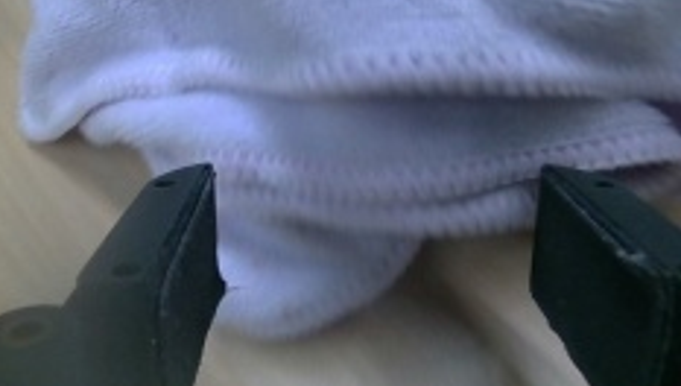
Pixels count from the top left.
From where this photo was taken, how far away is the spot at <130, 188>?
Roughly 160 millimetres from the viewpoint.

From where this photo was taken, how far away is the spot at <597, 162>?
Roughly 100 millimetres from the viewpoint.

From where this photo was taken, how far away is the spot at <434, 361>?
Roughly 132 millimetres from the viewpoint.

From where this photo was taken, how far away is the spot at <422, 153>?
Roughly 113 millimetres from the viewpoint.

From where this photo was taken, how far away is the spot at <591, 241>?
Roughly 83 millimetres from the viewpoint.

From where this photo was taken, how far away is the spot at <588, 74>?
Roughly 102 millimetres from the viewpoint.

